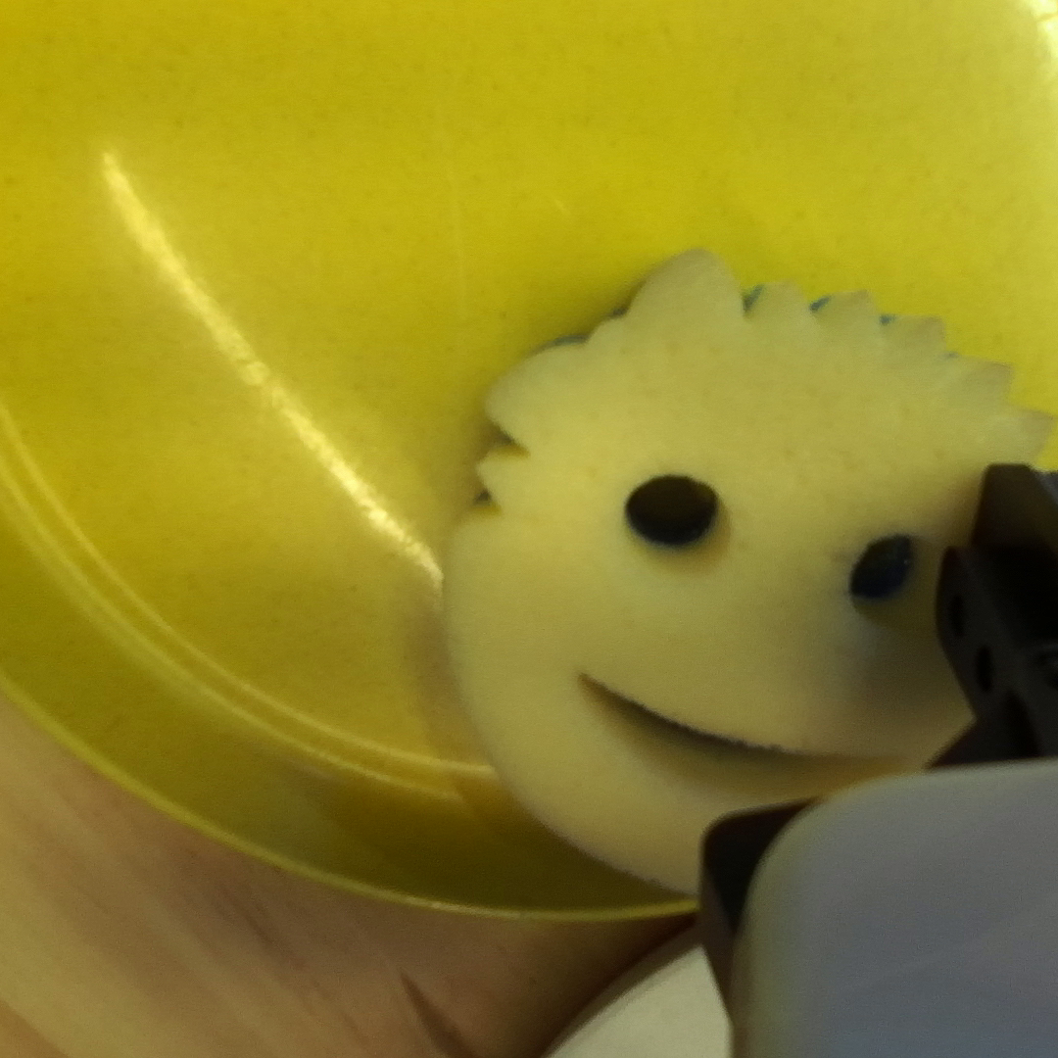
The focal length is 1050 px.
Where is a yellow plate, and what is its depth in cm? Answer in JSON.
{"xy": [273, 177], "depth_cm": 18.2}
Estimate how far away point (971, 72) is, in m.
0.18
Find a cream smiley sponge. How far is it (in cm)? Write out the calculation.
Position in the image: (744, 433)
Opposite edges: (638, 875), (804, 295)
Size in the image = √((804 - 638)² + (875 - 295)²) = 603 px
Actual size ≈ 9.8 cm
Distance = focal length · actual size / size in the image = 1050 · 9.8 / 603 = 17.1 cm
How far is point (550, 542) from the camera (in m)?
0.17
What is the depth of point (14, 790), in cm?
21.1
